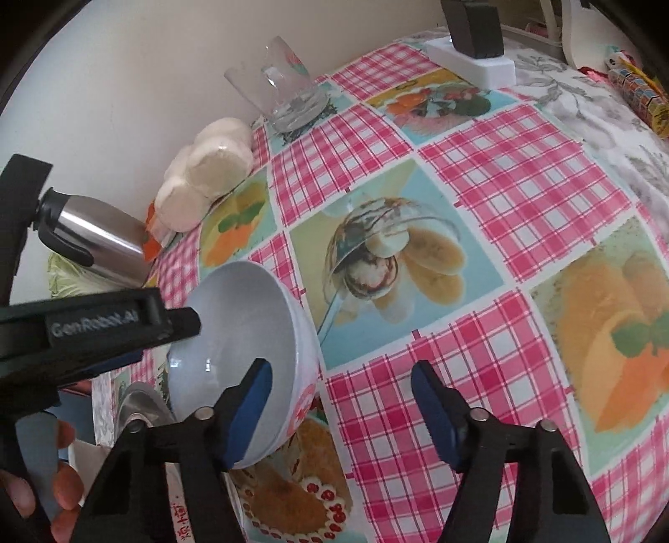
Would you say pixel (208, 262) sits under 50 cm away from the camera? Return JSON.

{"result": true}

Determine whether the bowl located at (243, 318) is located at a distance greater than 30 cm from the camera. Return JSON.

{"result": false}

Along the viewing direction, how far away is pixel (332, 455) in cm? Return JSON.

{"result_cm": 13}

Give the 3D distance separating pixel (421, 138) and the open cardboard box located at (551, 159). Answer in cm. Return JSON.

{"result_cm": null}

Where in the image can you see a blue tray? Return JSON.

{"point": null}

